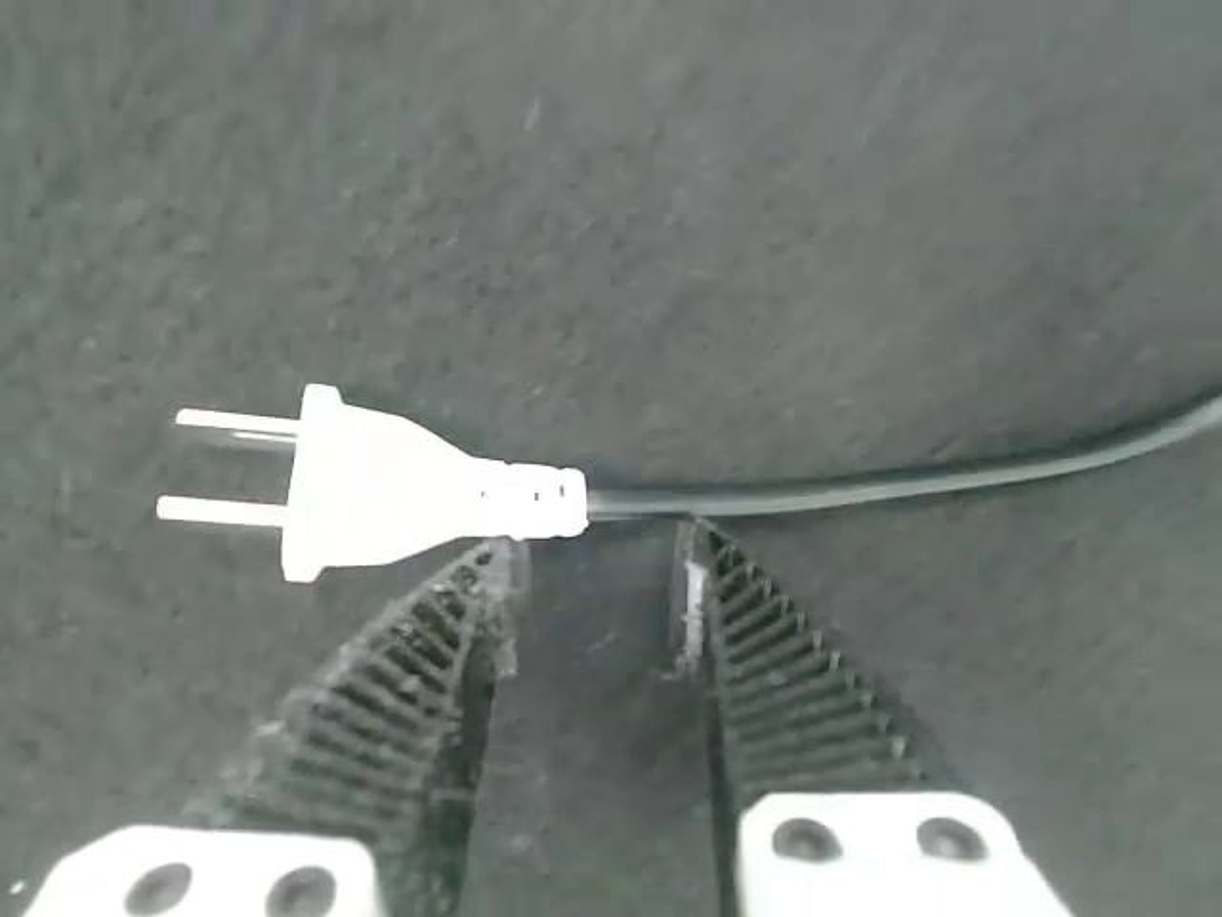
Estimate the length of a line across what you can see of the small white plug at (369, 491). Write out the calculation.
Actual span ≈ 2.2 cm
Edge pixels: (355, 408), (382, 562)
Span in the image = √((382 − 355)² + (562 − 408)²) = 156 px
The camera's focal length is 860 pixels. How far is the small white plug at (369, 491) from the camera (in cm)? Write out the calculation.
Distance from the camera = focal length × actual span / span in the image = 860 × 2.2 / 156 = 12.1 cm
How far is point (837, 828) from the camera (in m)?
0.076
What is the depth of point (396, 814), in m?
0.081
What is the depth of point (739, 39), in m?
0.113
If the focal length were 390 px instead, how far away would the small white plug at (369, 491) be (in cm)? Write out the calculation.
Distance from the camera = focal length × actual span / span in the image = 390 × 2.2 / 156 = 5.5 cm
